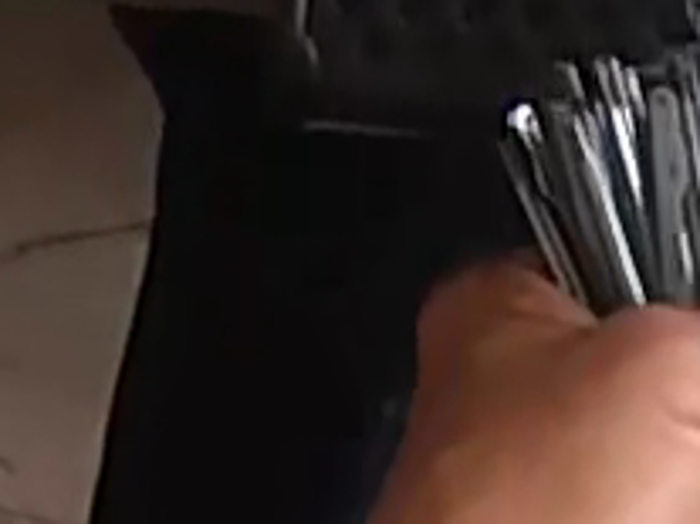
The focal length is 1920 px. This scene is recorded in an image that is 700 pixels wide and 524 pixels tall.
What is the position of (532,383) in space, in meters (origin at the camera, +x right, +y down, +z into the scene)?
(0.028, 0.019, 0.291)

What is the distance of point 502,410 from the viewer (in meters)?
0.289

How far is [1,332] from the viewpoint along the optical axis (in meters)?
0.961

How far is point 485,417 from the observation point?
29.0 centimetres

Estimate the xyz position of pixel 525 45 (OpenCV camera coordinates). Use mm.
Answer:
(33, -41, 361)

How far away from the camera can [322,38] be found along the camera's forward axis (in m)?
0.364

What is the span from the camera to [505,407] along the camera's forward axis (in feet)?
0.947

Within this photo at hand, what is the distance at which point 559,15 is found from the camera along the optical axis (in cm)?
35.9

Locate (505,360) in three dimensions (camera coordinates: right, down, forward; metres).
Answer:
(0.024, 0.015, 0.297)

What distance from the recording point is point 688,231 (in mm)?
310

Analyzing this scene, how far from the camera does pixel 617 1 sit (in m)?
0.358

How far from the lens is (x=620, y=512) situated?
276 mm
